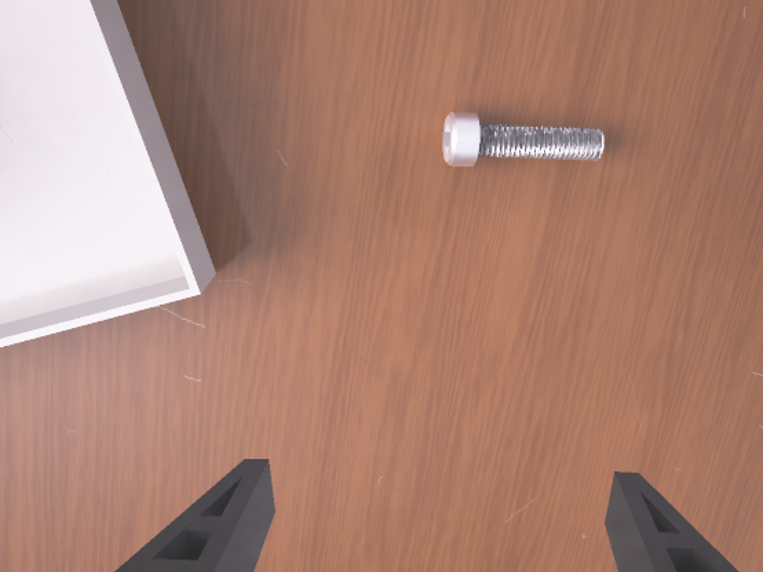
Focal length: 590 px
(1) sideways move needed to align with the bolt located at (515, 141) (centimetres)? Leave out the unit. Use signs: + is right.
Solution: 2.4
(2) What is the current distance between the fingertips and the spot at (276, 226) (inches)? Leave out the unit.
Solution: 5.4
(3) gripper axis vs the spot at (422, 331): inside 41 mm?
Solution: Yep
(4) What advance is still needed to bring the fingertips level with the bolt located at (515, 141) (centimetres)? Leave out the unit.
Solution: 13.0
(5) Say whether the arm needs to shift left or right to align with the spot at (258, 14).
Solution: left
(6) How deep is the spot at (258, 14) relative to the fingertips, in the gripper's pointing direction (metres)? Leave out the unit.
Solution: 0.131
